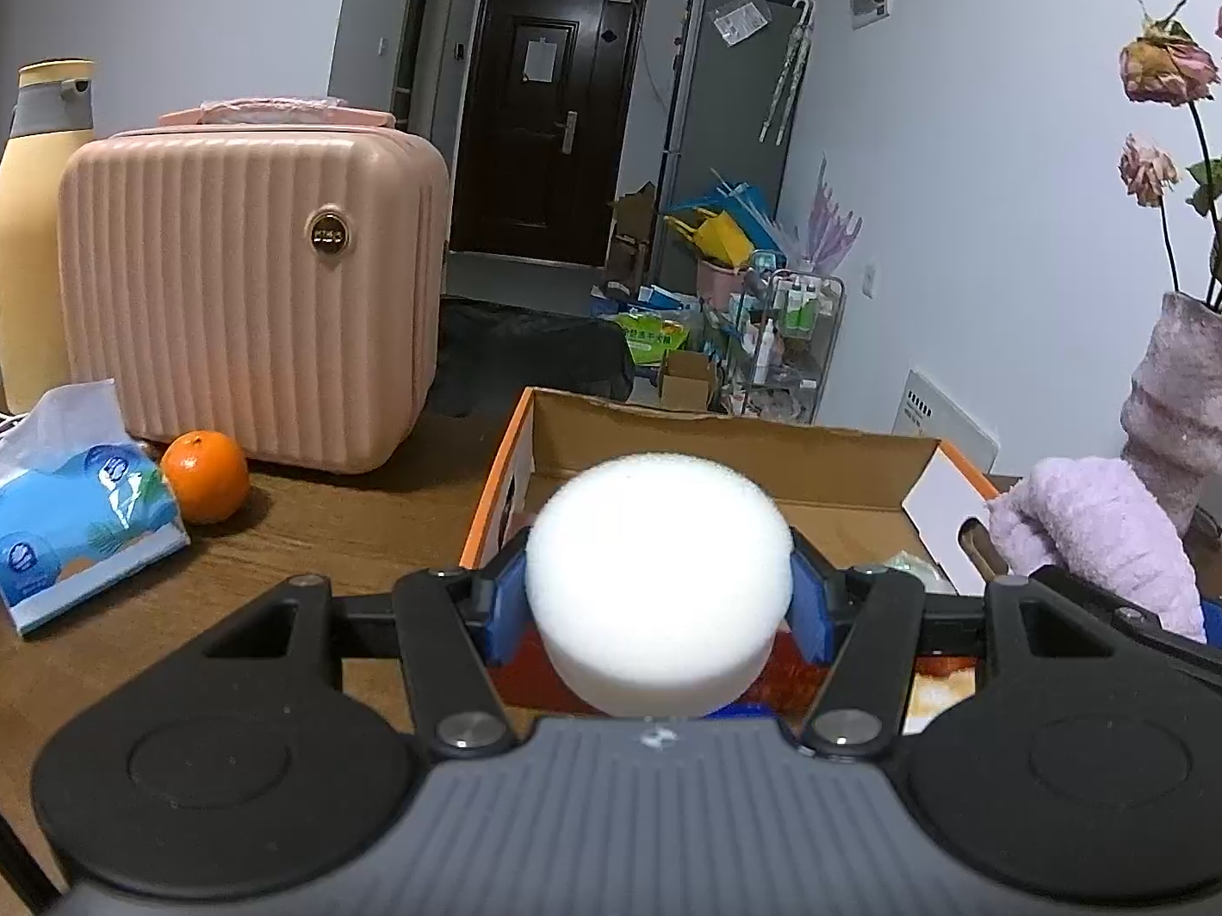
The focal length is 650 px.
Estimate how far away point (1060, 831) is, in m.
0.038
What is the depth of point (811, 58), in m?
2.562
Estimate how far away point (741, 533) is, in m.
0.125
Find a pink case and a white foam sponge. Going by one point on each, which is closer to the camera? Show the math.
Pink case: pixel (252, 292), depth ≈ 34.7 cm
White foam sponge: pixel (659, 584), depth ≈ 11.5 cm
Comparison: 11.5 < 34.7
Closer: white foam sponge
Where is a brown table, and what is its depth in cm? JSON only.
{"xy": [338, 524], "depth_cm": 36.9}
